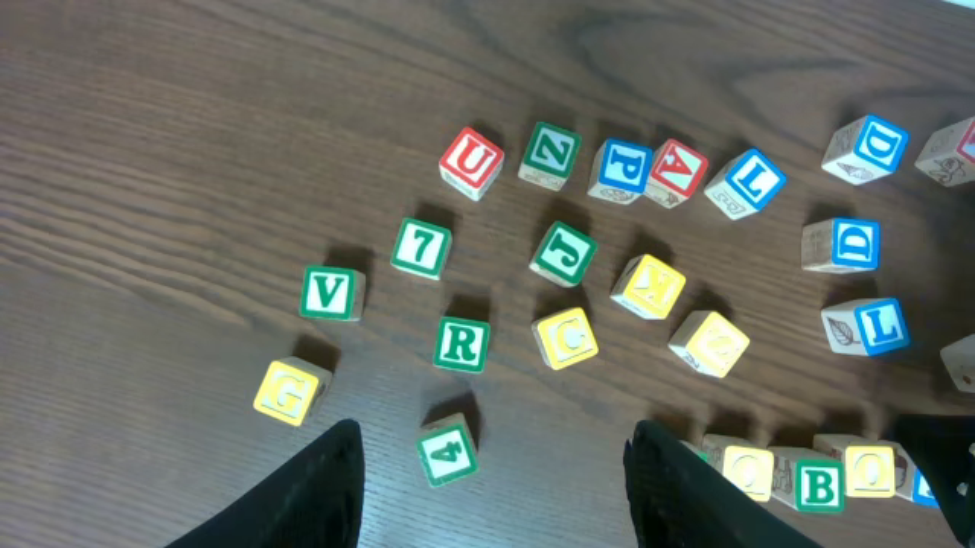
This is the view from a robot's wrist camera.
If this picture were rotated 90 degrees counterclockwise, which of the green picture cube at pixel (424, 238) or the blue-faced cube at pixel (869, 145) would be further left?
the blue-faced cube
Which is horizontally closer to the image's left edge, the blue-faced cube at pixel (869, 145) or the yellow cube at pixel (564, 332)?
the yellow cube
If the photo were cut along a vertical line running between the green picture cube at pixel (424, 238) and the blue-faced cube at pixel (869, 145), which piece would hold the green picture cube at pixel (424, 238), the left or right one?
left
